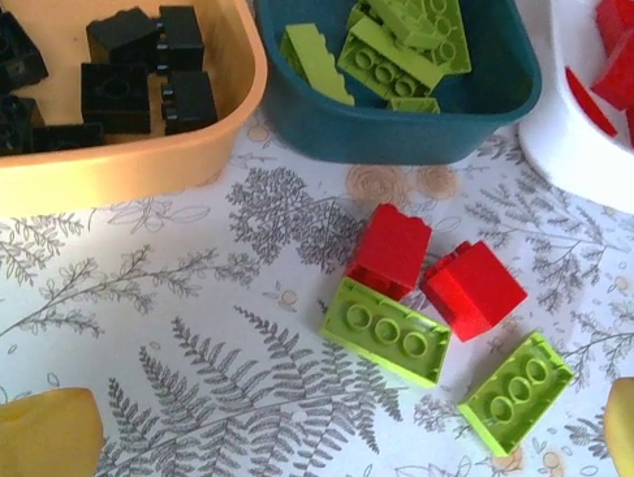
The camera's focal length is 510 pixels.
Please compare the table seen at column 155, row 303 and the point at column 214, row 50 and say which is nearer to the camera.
the table seen at column 155, row 303
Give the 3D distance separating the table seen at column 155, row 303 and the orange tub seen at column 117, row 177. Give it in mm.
approximately 63 mm
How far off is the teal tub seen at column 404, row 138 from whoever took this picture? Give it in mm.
approximately 273 mm
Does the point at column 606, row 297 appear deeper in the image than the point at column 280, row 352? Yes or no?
yes
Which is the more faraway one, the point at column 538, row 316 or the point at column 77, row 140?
the point at column 538, row 316
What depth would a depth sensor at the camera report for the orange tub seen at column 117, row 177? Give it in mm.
approximately 223 mm
